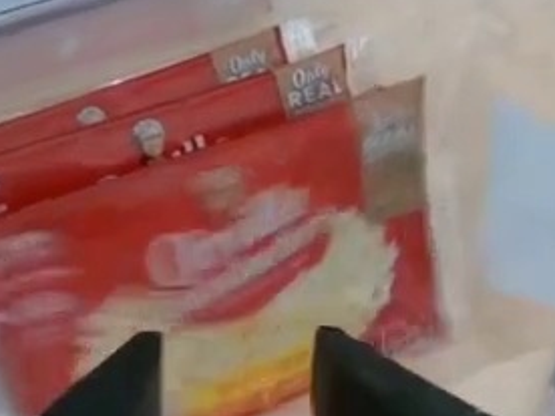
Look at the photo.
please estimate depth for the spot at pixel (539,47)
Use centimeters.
30.6
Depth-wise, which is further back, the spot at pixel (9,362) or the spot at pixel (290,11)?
spot at pixel (290,11)
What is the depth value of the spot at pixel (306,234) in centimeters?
25.3
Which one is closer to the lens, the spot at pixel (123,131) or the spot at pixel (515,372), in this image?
spot at pixel (123,131)
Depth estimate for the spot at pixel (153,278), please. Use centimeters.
23.0
